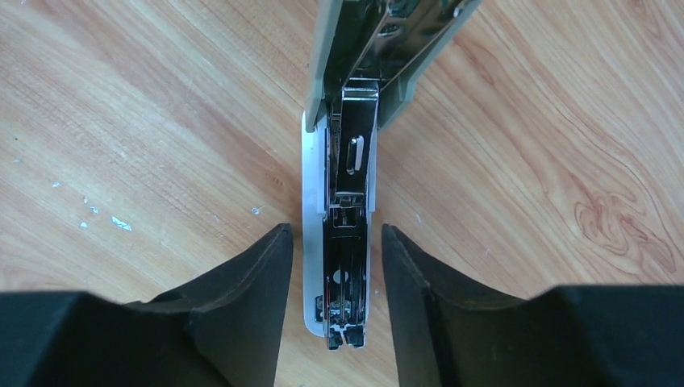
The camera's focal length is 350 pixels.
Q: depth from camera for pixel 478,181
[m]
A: 0.165
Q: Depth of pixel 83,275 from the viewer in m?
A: 0.141
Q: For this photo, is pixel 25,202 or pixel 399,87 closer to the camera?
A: pixel 399,87
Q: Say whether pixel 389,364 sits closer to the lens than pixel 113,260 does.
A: no
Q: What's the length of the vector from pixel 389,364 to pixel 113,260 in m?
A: 0.137
